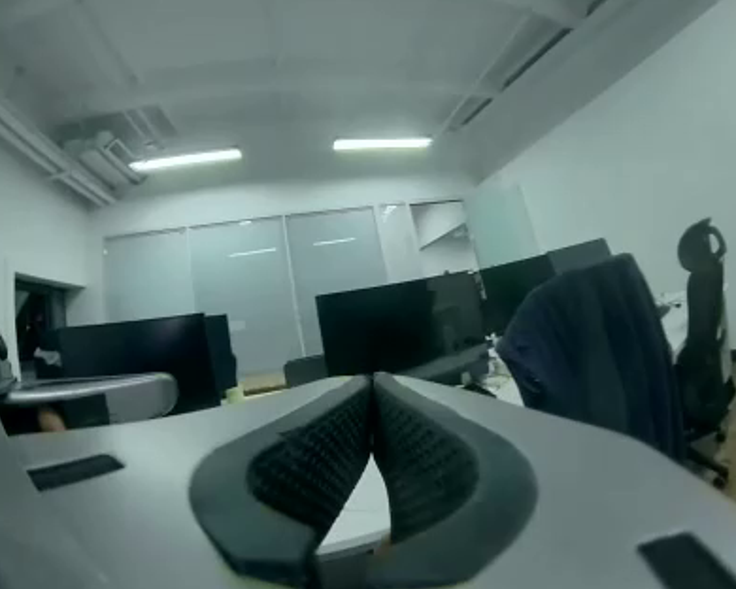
For this image, determine the depth of the spot at pixel (202,335). About 0.87 metres
What's the distance to the spot at pixel (493,369) from the camera position? About 1.22 metres
The spot at pixel (504,95) closer than 5 metres to the lens? Answer yes or no. Yes
how far away is the spot at pixel (493,369) from the spot at pixel (504,95) About 4.03 metres
Next, the distance between the spot at pixel (151,342) and the spot at pixel (155,408). About 0.92 metres
How much distance separates the camera from the spot at pixel (450,204)? About 4.37 metres
